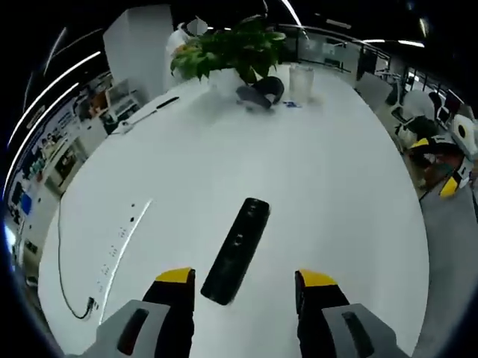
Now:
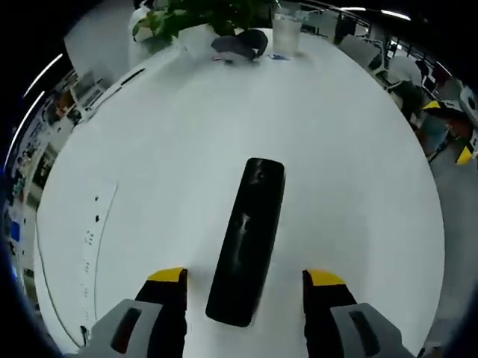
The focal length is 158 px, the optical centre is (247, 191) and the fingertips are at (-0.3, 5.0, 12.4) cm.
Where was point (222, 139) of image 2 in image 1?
[235, 175]
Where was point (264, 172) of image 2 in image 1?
[255, 208]
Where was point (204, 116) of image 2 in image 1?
[224, 156]
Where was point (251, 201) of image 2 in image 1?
[244, 225]
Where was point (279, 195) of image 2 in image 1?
[263, 224]
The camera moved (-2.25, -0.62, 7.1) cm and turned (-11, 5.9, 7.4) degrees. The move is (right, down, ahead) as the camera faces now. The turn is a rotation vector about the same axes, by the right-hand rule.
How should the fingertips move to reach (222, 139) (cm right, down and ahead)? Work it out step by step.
Same point in image 1: (235, 175)
Lens distortion: small
Corrected for the turn = (235, 175) rotated by (11, -5.9, -7.4) degrees = (214, 146)
Disparity in x = 214 - 222 = -8 px, too small to triangulate
Depth ~ 18.8 cm
Right of the camera ~ -3.1 cm
Down from the camera ~ -6.6 cm
Offset = (right, down, depth) - fingertips = (-3.1, -6.6, 18.8) - (-0.3, 5.0, 12.4) = (-2.8, -11.6, 6.4) cm
If I closed now, would that point be between the fingertips? no
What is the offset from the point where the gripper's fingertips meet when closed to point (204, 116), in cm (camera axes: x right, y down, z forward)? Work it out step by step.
Same point in image 1: (224, 156)
Lens distortion: too large to triangulate
Depth ~ 20.8 cm
Right of the camera ~ -6.3 cm
Down from the camera ~ -11.0 cm
Offset = (right, down, depth) - fingertips = (-6.3, -11.0, 20.8) - (-0.3, 5.0, 12.4) = (-6.0, -16.0, 8.4) cm
If I closed now, would that point be between the fingertips? no
